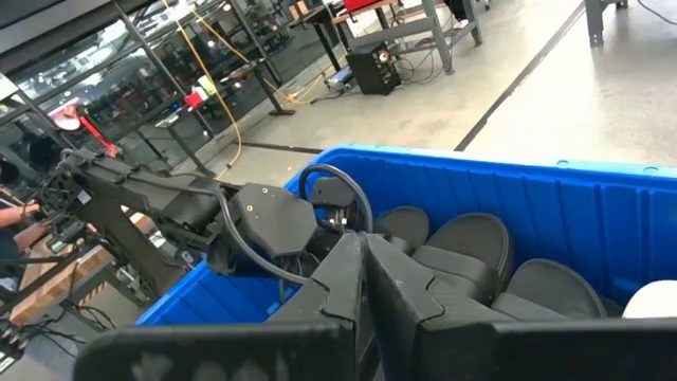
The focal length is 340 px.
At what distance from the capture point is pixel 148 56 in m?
4.446

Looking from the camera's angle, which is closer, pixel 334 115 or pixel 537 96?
pixel 537 96

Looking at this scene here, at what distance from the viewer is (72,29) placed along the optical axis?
13.524 ft

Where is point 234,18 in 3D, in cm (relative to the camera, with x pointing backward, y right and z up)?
(-488.6, -146.2, 240.7)

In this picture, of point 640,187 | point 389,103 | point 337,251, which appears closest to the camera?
point 337,251

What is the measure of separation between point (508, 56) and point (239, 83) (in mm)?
3568

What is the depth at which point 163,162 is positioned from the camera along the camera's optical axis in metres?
4.765

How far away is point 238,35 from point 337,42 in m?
1.448

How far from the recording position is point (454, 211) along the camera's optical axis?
18.50 inches

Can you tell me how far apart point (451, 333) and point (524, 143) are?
2307mm

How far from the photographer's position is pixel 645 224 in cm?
29.8

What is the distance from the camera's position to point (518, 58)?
9.509 feet

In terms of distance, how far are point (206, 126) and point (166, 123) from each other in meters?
0.584

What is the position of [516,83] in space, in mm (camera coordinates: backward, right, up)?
(-2610, 1365, 796)

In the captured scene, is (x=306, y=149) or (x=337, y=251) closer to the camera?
(x=337, y=251)

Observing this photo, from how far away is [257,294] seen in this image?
57.0 cm

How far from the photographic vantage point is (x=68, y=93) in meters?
4.173

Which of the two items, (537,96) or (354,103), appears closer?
(537,96)

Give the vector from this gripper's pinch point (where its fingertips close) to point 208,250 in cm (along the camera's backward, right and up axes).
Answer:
(-23.4, -13.8, -4.3)

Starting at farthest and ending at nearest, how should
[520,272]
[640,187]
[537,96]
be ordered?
[537,96], [520,272], [640,187]

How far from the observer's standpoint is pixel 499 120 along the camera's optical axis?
2.358 meters

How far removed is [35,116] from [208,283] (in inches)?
197.10

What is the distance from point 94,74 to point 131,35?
2.214 feet

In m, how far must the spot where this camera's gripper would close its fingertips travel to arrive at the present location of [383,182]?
0.450

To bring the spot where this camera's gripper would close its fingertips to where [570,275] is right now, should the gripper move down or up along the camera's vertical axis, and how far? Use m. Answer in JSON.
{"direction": "down", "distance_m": 0.066}

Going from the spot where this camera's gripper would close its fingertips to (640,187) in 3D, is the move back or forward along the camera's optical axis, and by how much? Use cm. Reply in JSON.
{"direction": "forward", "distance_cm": 17.3}

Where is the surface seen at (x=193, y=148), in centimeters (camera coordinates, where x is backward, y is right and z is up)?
(-490.1, -204.8, 55.7)
